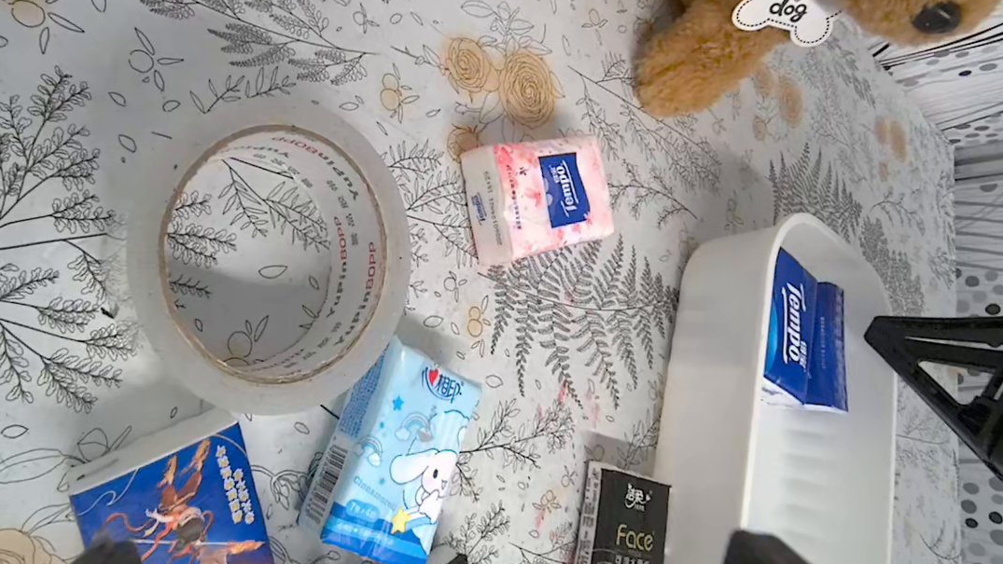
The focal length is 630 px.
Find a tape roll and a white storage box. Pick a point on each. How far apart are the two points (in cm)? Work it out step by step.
Tape roll: pixel (277, 174), depth ≈ 25.7 cm
White storage box: pixel (775, 470), depth ≈ 43.2 cm
Difference across the image ≈ 35.1 cm
Depth difference = 43.2 - 25.7 = 17.5 cm
Total distance = sqrt(difference across the image^2 + depth difference^2) = sqrt(35.1^2 + 17.5^2) = 39.2 cm
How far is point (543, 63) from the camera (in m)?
0.353
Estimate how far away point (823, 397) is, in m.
0.363
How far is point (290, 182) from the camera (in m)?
0.260
